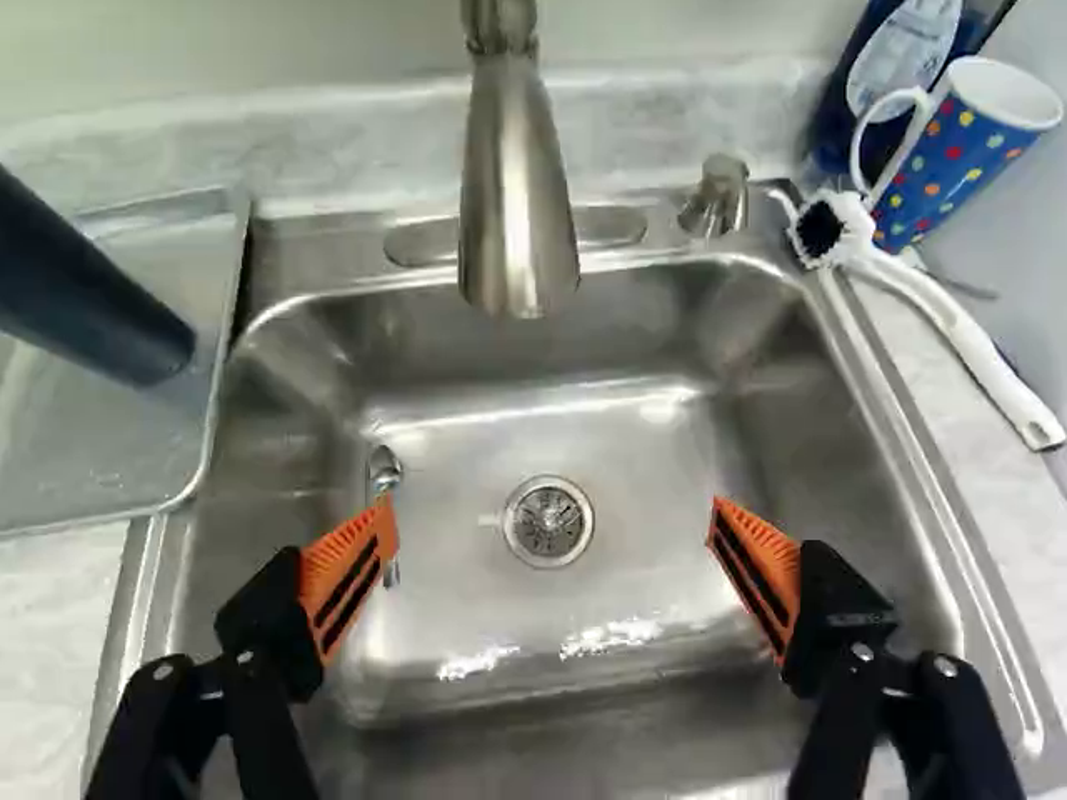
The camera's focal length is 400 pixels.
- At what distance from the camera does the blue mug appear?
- 27.3cm
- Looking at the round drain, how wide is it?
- 11.0cm
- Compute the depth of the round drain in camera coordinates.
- 50.5cm
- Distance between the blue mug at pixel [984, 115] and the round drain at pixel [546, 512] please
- 52.1cm
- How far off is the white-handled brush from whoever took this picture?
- 35.8cm
